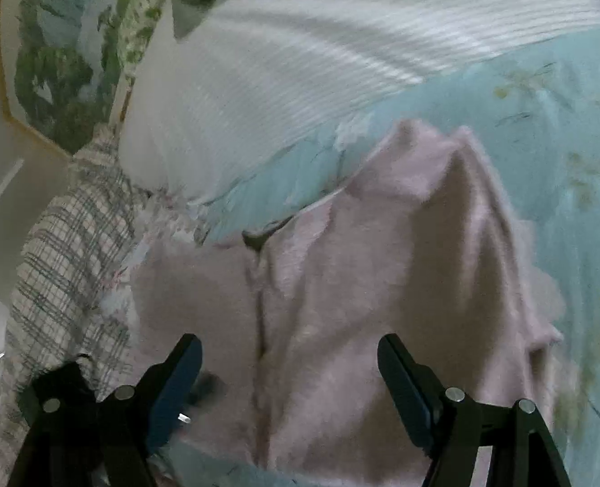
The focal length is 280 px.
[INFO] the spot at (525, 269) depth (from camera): 15 cm
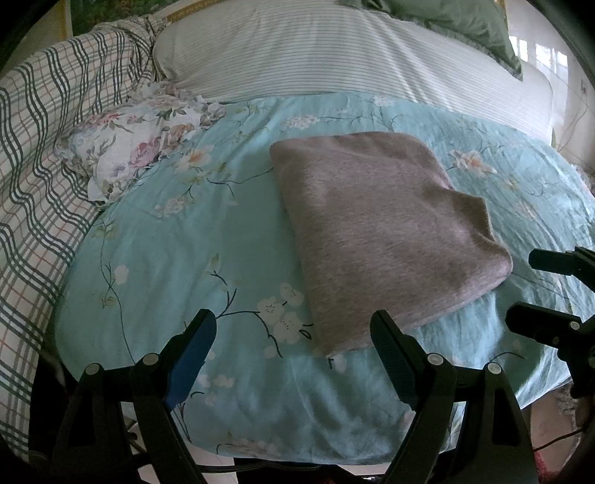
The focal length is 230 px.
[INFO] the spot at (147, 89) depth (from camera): 47 cm
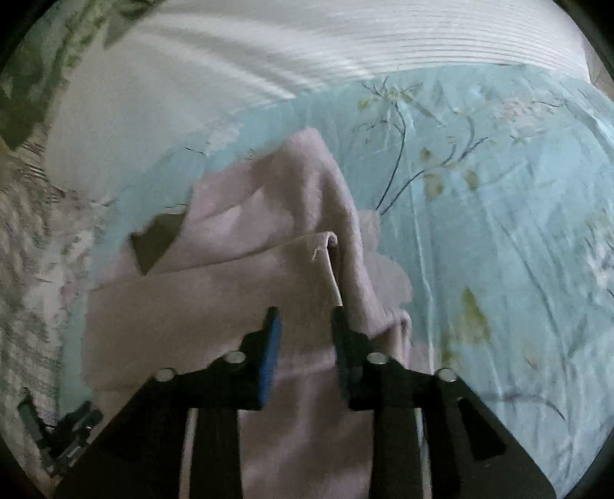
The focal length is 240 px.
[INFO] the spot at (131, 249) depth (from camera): 33 cm
